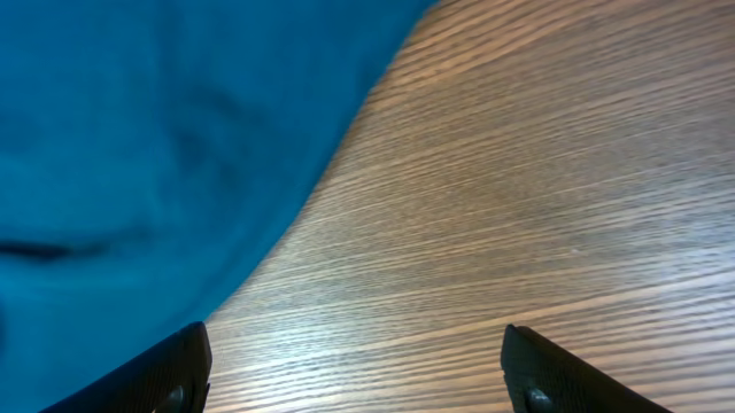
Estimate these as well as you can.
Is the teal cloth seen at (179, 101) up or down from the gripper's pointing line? Up.
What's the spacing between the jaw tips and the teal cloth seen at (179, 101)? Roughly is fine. 17 centimetres.
